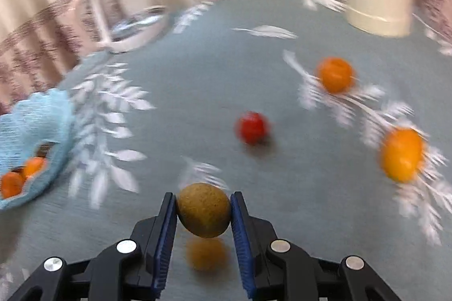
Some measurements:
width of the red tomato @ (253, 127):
2.7 cm
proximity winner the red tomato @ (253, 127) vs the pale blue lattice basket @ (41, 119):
the red tomato
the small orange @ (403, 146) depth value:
13.6 cm
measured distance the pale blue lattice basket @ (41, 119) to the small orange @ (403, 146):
46.4 cm
